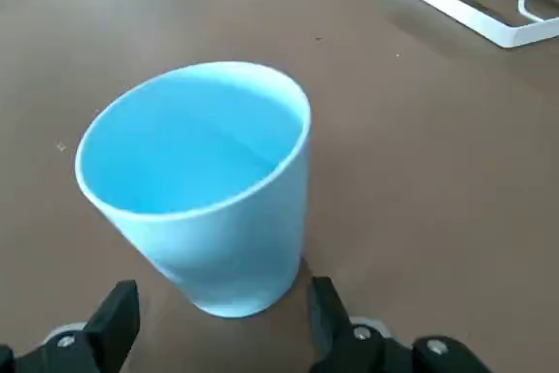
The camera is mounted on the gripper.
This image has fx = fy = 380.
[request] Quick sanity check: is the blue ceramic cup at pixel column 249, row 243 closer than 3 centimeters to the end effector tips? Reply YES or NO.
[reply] NO
